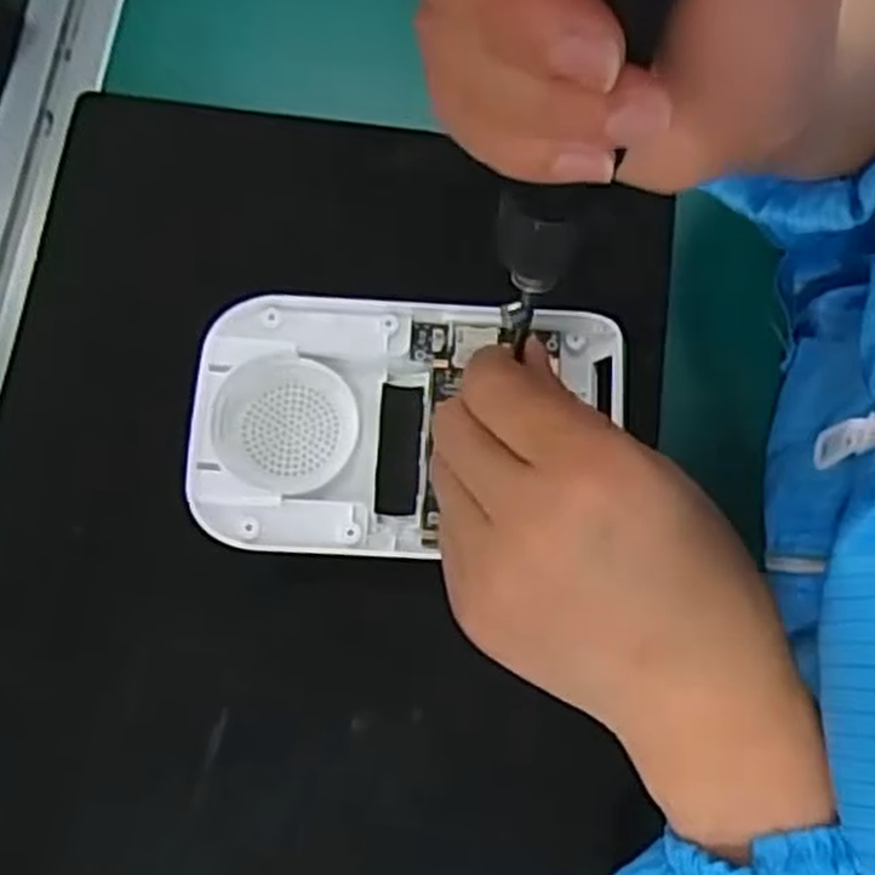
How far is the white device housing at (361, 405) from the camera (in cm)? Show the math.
Endpoints: (193, 399), (624, 422)
Physical size ~ 16.0 cm
Size in the image = sqrt((624 - 193)**2 + (422 - 399)**2) = 432 px
Focal length ~ 940 px
Distance from the camera = focal length * physical size / size in the image = 940 * 16.0 / 432 = 34.8 cm
